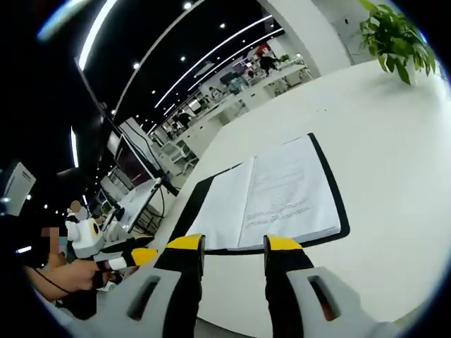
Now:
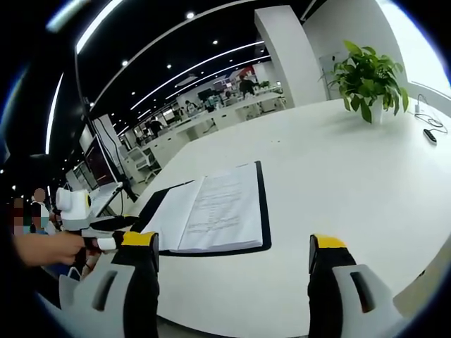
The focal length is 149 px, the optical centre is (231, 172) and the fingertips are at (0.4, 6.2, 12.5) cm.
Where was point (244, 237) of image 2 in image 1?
[322, 223]
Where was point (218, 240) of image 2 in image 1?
[289, 230]
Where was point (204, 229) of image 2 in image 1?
[268, 219]
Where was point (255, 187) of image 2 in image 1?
[317, 162]
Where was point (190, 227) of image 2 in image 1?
[250, 219]
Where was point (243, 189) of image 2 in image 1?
[305, 166]
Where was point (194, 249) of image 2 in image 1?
[260, 245]
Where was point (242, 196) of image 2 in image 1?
[306, 175]
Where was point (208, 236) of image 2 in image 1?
[276, 227]
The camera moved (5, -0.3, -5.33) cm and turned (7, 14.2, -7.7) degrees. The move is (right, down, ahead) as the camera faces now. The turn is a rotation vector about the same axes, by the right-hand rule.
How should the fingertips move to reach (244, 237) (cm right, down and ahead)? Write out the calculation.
Match in image 1: (322, 223)
Lens distortion: too large to triangulate
Depth ~ 25.1 cm
Right of the camera ~ 2.4 cm
Down from the camera ~ 11.8 cm
From the fingertips = (right, down, depth) - fingertips = (2.4, 11.8, 25.1) - (0.4, 6.2, 12.5) = (2.0, 5.6, 12.6) cm
Between the fingers? no
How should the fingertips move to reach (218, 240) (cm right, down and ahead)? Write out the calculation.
Match in image 1: (289, 230)
Lens distortion: too large to triangulate
Depth ~ 26.7 cm
Right of the camera ~ -2.6 cm
Down from the camera ~ 13.3 cm
From the fingertips = (right, down, depth) - fingertips = (-2.6, 13.3, 26.7) - (0.4, 6.2, 12.5) = (-3.0, 7.1, 14.2) cm
Between the fingers? no
